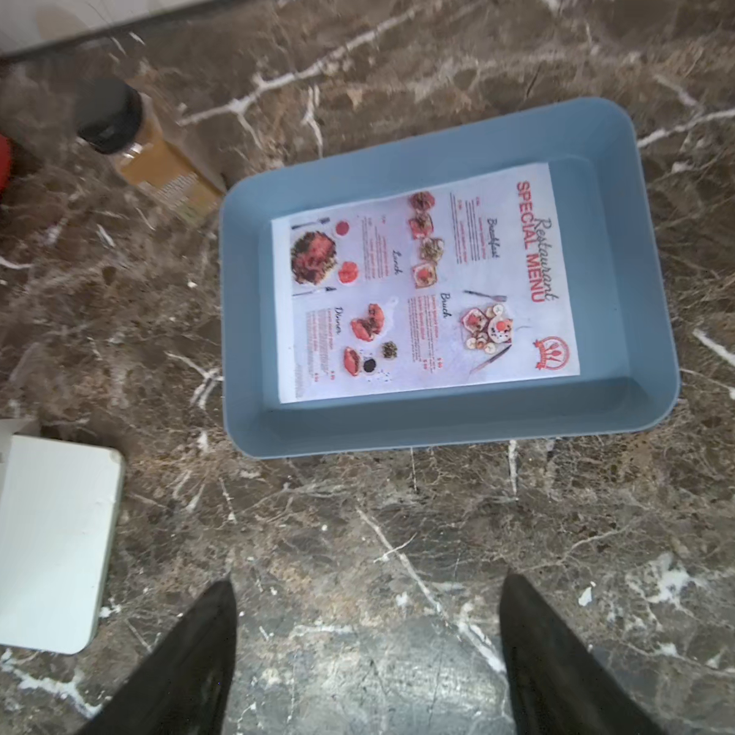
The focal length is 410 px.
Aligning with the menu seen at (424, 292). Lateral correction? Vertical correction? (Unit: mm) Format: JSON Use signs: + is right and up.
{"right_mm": 38, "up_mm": 1}
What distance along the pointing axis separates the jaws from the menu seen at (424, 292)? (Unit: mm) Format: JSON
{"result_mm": 220}
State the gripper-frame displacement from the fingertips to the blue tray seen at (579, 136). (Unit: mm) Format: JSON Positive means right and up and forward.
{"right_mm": 133, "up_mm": 93, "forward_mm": 235}
